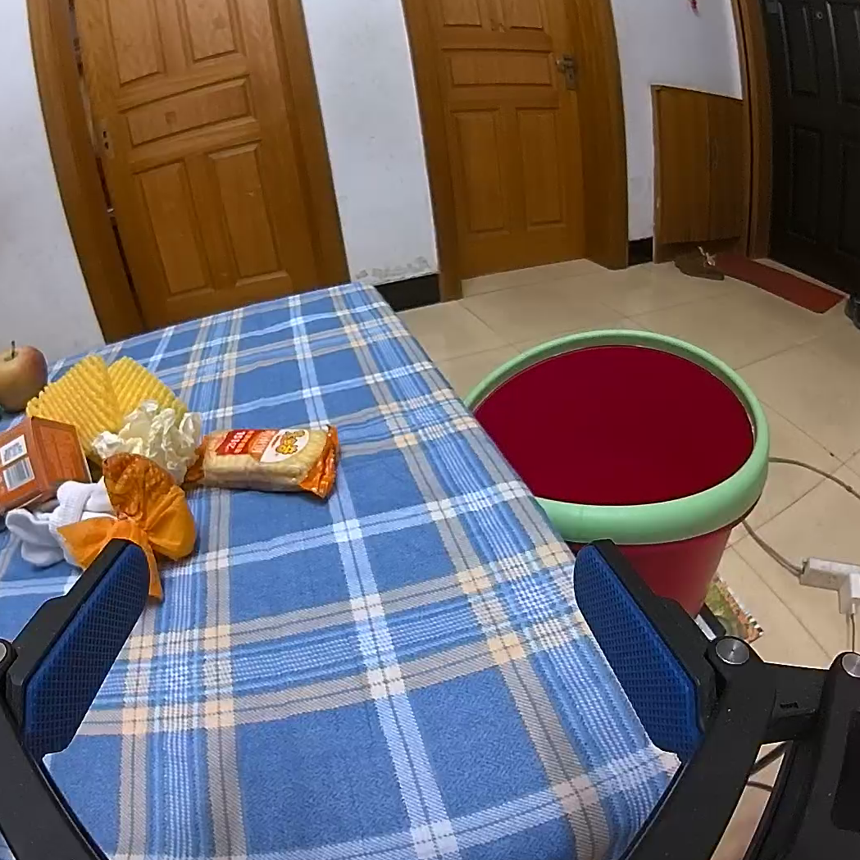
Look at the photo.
Looking at the orange snack packet at <279, 458> and the apple, the one further back is the apple.
The blue plaid cloth has a depth from the camera of 17 centimetres.
The orange snack packet at <279, 458> is roughly 4 centimetres across.
